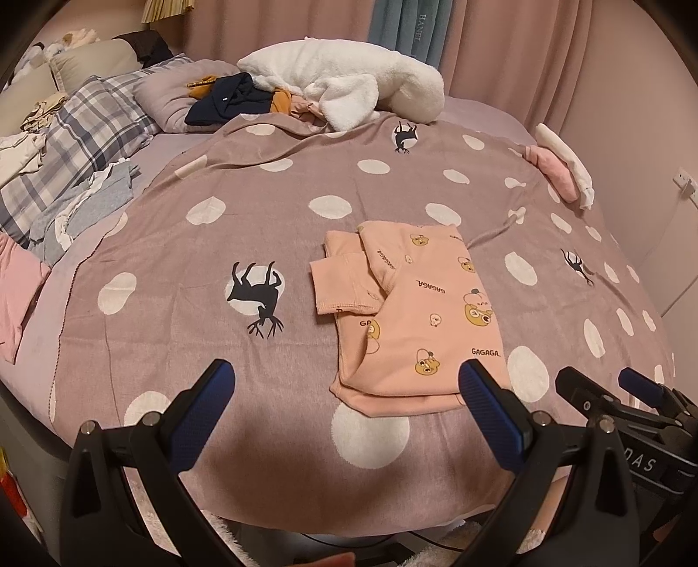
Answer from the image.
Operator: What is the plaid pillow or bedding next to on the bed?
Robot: It is next to a pile of loose clothes on the left side of the bed.
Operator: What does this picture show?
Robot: A bed with a patterned cover, a peach garment lying in the middle, other clothes and soft items around the edges, and dark gripper parts in the foreground.
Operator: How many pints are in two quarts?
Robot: Four pints
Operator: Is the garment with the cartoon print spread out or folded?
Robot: Partly folded
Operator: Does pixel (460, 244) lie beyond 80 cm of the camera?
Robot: No.
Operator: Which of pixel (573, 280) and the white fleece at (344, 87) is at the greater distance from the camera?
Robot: The white fleece at (344, 87).
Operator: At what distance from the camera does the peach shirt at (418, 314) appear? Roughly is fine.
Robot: Around 24 cm.
